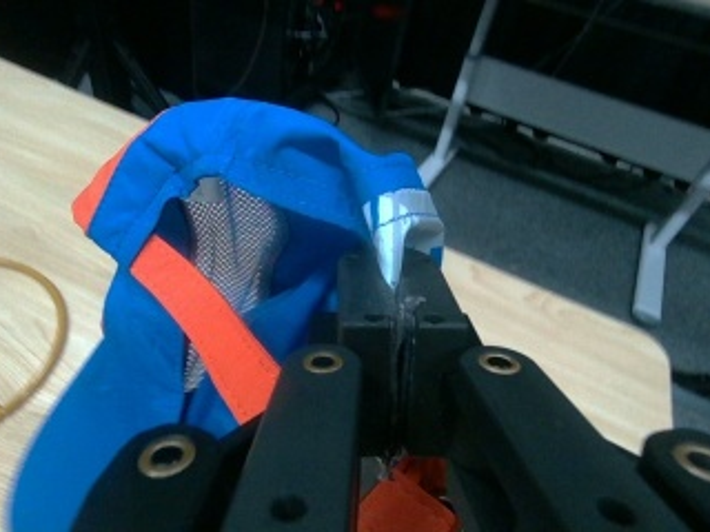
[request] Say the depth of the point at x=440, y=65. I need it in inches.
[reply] 75.4
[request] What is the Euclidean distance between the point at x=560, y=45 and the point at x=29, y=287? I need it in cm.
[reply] 171.1
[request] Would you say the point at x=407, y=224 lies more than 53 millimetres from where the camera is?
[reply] yes
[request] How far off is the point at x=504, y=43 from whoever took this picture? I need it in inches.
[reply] 63.9
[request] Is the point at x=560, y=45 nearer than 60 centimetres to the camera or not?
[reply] no
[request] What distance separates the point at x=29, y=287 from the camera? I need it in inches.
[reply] 13.1
